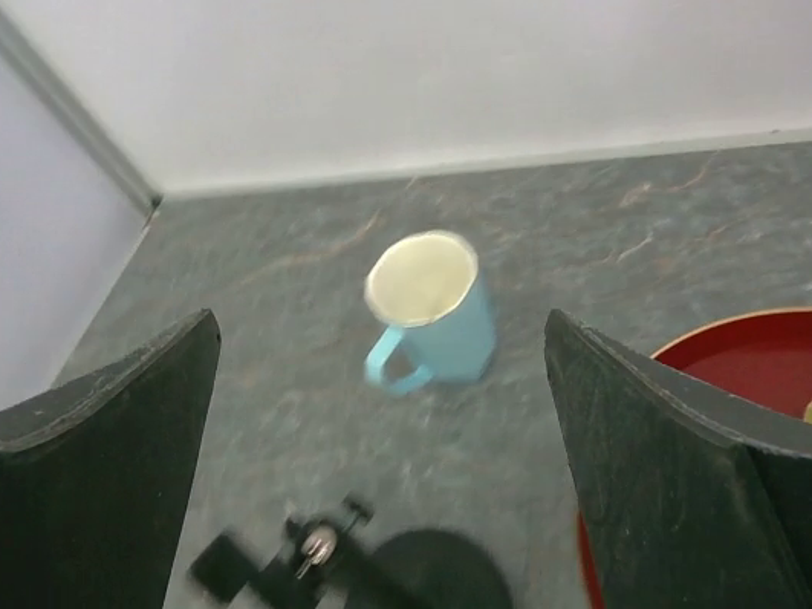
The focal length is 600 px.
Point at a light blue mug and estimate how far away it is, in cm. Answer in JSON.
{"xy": [425, 286], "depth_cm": 46.9}
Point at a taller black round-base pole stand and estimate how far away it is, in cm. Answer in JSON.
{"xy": [425, 569], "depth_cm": 38.7}
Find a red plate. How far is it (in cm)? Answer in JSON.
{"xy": [782, 360], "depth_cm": 41.1}
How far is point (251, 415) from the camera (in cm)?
53.9
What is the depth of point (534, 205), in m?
0.590
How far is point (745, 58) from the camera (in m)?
0.525
